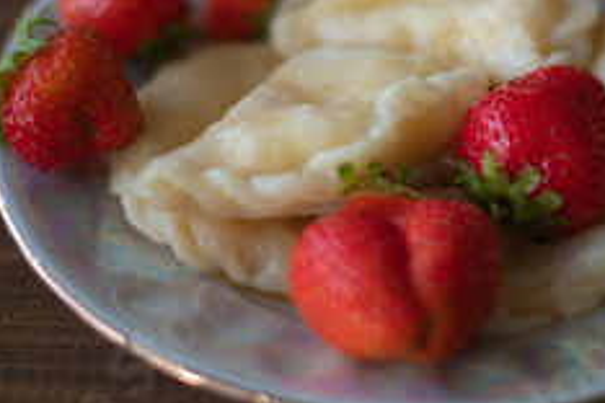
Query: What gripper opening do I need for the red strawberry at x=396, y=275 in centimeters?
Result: 4.2 centimetres.
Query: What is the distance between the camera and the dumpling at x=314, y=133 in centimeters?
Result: 41.9 centimetres.
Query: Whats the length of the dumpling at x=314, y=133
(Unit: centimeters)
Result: 7.9 centimetres.
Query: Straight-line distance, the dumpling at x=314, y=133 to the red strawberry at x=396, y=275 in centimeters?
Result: 4.7 centimetres.
